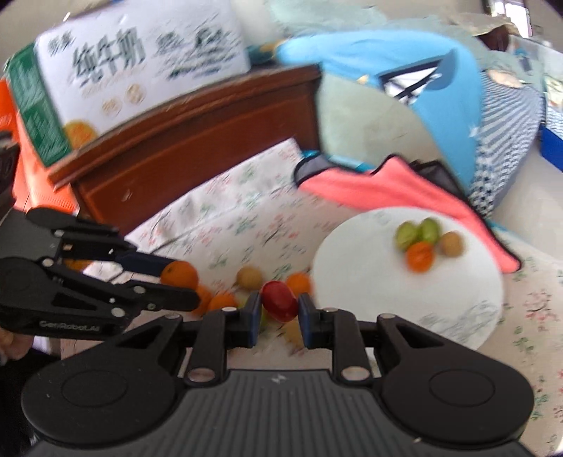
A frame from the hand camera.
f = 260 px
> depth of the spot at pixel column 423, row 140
Estimated at 32.1 centimeters.
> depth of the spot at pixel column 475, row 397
Estimated at 3.6 centimeters.
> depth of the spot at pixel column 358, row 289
Estimated at 24.3 centimeters.
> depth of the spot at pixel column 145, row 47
Estimated at 27.9 centimeters.
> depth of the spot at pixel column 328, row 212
Estimated at 35.2 centimeters.
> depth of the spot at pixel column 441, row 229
Estimated at 25.1 centimeters.
